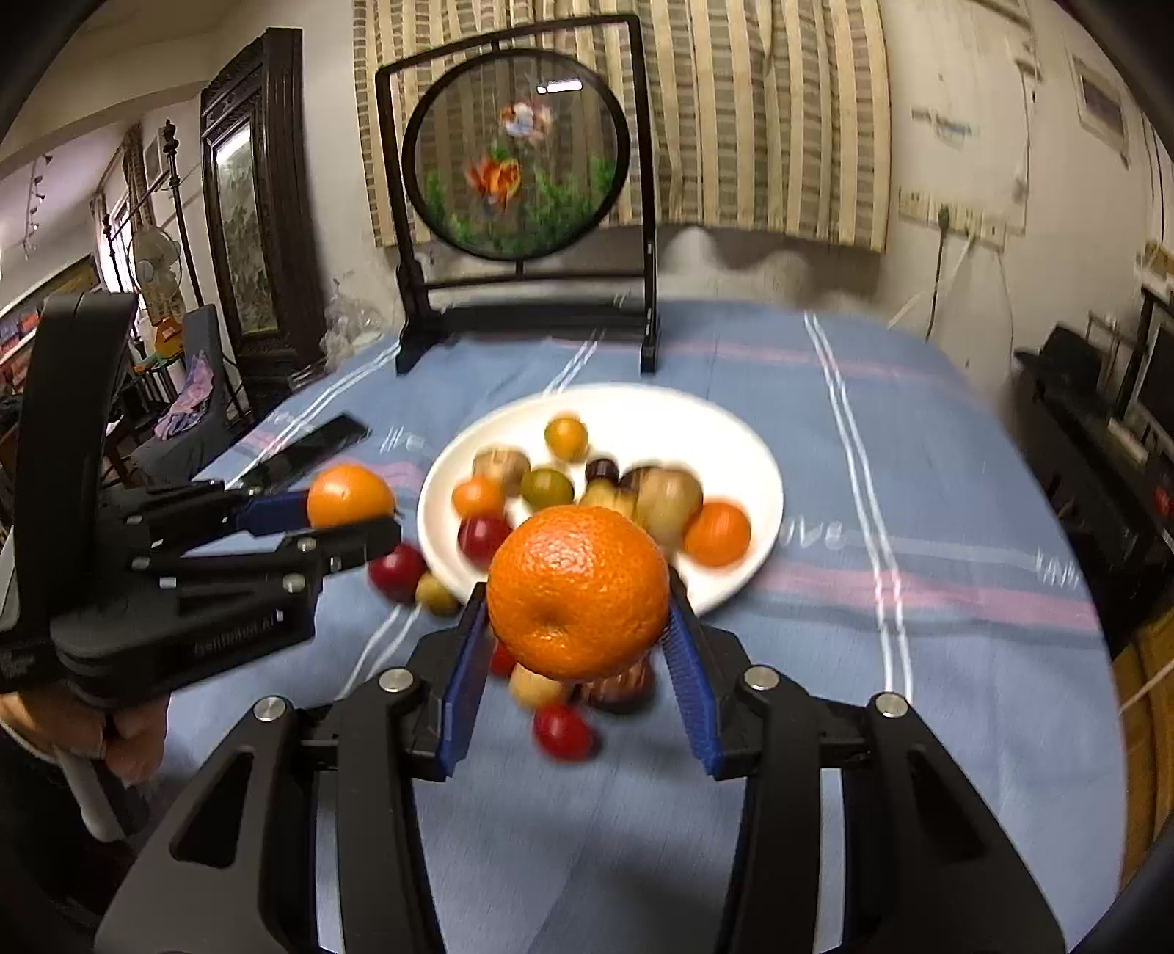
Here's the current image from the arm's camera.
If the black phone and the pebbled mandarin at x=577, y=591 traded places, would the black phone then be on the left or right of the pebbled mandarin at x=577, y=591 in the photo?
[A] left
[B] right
B
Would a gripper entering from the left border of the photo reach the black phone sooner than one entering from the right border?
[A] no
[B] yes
B
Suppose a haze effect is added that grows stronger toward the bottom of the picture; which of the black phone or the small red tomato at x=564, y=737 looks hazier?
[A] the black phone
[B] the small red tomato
B
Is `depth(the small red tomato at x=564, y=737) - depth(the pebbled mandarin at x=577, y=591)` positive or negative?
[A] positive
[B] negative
A
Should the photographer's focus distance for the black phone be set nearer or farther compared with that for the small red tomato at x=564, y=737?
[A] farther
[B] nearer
A
